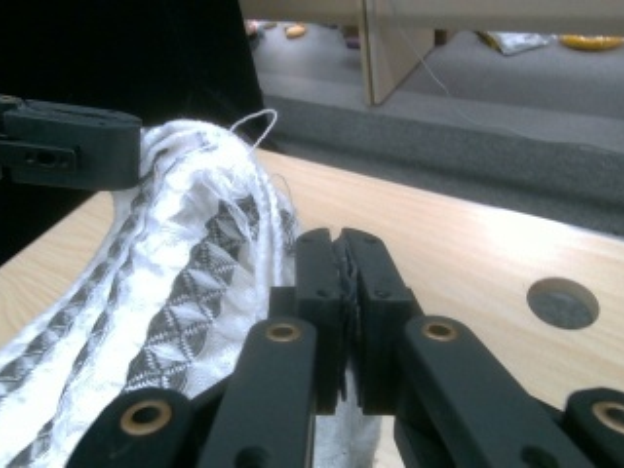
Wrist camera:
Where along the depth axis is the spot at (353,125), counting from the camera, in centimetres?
The depth is 170.3 centimetres.
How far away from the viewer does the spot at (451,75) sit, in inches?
Close to 70.4 inches.
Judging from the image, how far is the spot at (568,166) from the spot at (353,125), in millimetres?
approx 762 millimetres
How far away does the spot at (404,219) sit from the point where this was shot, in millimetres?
It's 429 millimetres away.
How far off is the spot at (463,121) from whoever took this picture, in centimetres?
I'd say 154.9 centimetres.
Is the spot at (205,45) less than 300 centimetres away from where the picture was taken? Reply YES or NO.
YES
